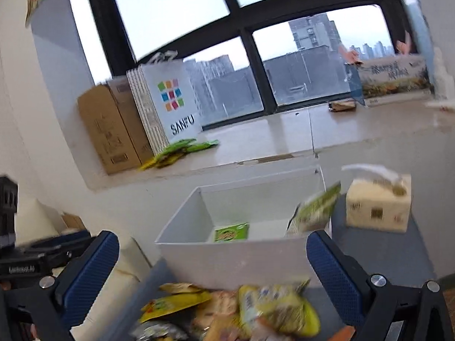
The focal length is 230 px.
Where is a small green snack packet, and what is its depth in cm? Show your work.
Location: (231, 232)
Edge pixels: (213, 235), (248, 230)
Span in the image = √((248 − 213)² + (235 − 230)²) = 35 px
Actual span ≈ 8.3 cm
Distance = focal length × actual span / span in the image = 230 × 8.3 / 35 = 54.5 cm
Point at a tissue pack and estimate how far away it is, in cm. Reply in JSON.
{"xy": [379, 208], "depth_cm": 32.2}
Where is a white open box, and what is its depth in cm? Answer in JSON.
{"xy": [233, 263], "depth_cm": 32.8}
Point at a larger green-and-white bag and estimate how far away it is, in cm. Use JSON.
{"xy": [313, 211], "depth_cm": 25.7}
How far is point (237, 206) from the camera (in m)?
0.524
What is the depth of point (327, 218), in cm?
25.5
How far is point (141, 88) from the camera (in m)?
0.878
